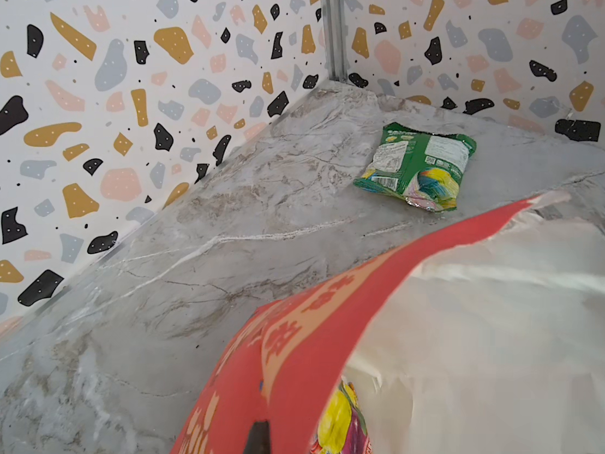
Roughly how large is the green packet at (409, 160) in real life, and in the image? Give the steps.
Actual size ≈ 11.9 cm
Edge pixels: (377, 149), (461, 178)
Size in the image = √((461 − 377)² + (178 − 149)²) = 89 px
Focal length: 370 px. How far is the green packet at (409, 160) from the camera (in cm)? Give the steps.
Distance from the camera = focal length × actual size / size in the image = 370 × 11.9 / 89 = 49.5 cm
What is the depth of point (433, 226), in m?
0.462
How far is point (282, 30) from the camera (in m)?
0.653
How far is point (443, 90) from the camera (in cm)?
66.5
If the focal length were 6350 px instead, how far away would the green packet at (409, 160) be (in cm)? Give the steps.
Distance from the camera = focal length × actual size / size in the image = 6350 × 11.9 / 89 = 849.0 cm
